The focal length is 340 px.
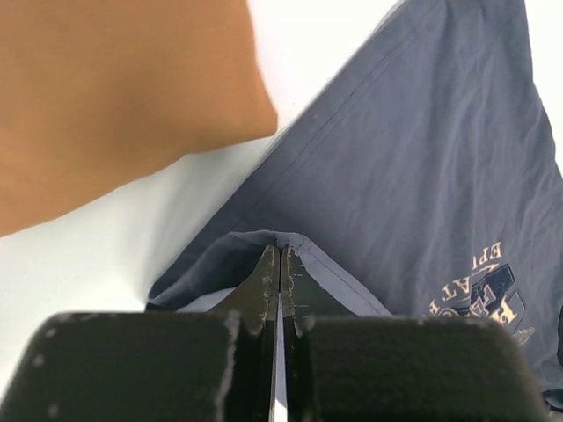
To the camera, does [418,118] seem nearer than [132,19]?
No

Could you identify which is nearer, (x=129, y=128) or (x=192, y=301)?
(x=129, y=128)

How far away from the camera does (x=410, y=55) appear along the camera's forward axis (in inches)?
10.17

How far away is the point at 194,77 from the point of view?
159mm

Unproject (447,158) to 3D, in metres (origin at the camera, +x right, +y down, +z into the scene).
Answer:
(0.146, -0.047, 0.296)

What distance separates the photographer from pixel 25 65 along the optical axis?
5.38 inches

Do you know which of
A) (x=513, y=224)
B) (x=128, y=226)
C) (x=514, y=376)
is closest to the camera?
(x=514, y=376)

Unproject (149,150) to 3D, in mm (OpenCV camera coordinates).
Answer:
(-64, -30, 165)

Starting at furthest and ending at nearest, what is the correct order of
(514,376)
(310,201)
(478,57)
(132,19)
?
(478,57) > (310,201) > (132,19) > (514,376)

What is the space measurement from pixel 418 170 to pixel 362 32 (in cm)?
11.9

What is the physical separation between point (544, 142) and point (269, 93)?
0.321 metres

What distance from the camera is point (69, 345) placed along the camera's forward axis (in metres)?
0.032

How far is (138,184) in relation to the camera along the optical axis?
0.199 m

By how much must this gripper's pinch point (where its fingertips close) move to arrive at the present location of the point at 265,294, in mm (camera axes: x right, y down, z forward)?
(-2, 4, -59)

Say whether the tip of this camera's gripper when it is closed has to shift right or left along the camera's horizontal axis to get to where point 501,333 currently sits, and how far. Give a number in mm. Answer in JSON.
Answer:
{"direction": "right", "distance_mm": 23}

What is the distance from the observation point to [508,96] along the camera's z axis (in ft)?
1.045

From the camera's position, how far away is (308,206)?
24.7 cm

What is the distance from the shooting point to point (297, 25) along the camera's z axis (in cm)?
21.5

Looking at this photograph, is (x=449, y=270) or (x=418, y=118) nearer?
(x=418, y=118)

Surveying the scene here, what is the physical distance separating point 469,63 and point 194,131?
0.252 meters

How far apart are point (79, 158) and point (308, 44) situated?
0.154 metres

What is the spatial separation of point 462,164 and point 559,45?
0.168m

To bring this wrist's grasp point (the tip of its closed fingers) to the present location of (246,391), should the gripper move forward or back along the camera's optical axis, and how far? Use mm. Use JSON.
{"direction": "back", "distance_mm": 100}

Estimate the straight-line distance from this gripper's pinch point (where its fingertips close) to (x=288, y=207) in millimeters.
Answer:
94

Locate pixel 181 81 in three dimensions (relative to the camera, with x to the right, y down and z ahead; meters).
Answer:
(-0.046, -0.060, 0.157)

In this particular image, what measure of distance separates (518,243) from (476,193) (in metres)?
0.112

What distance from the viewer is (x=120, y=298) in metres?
0.211
